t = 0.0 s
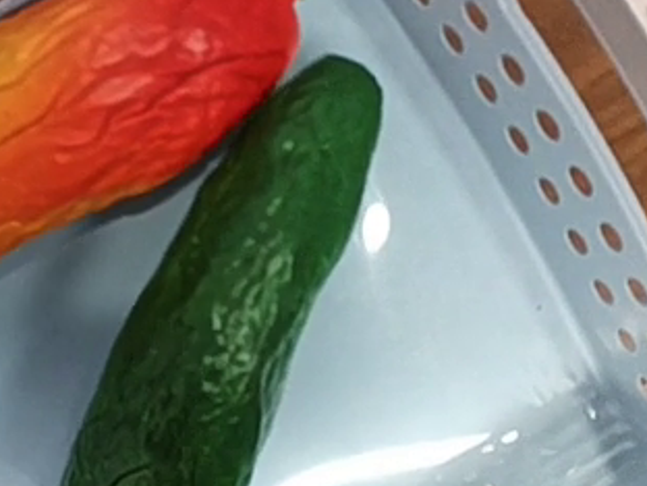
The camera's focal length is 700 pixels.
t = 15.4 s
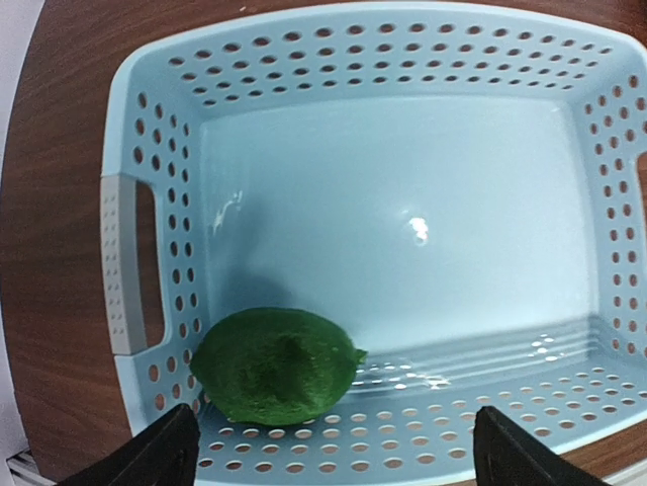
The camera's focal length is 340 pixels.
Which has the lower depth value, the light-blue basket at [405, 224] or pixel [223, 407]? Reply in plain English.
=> In the depth comparison of the light-blue basket at [405, 224] and pixel [223, 407], the closer one is pixel [223, 407].
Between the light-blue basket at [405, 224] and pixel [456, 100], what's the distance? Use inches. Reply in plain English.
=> The light-blue basket at [405, 224] and pixel [456, 100] are 3.6 inches apart.
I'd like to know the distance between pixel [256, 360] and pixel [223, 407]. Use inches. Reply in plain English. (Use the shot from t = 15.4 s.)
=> Pixel [256, 360] and pixel [223, 407] sit about 1.3 inches from each other.
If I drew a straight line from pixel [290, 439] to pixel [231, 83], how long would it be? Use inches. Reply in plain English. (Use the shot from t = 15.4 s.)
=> The 3D distance between pixel [290, 439] and pixel [231, 83] comes to 7.5 inches.
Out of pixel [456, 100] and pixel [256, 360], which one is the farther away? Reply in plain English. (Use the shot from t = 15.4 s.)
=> Between pixel [456, 100] and pixel [256, 360], the one lying at greater depth is pixel [456, 100].
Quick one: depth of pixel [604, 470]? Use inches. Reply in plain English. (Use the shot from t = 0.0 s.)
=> The depth at pixel [604, 470] is 7.4 inches.
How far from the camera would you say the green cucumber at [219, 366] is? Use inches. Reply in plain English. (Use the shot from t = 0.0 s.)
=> The green cucumber at [219, 366] has a depth from the camera of 5.4 inches.
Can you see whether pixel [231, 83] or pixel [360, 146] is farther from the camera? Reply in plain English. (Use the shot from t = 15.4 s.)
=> Between pixel [231, 83] and pixel [360, 146], the one lying at greater depth is pixel [360, 146].
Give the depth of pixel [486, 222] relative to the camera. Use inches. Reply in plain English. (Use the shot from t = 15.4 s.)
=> As far as I can tell, pixel [486, 222] is 7.8 inches from the camera.
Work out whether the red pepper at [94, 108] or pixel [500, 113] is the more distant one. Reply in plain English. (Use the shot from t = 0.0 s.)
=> When the red pepper at [94, 108] and pixel [500, 113] are compared by camera distance, the farther is pixel [500, 113].
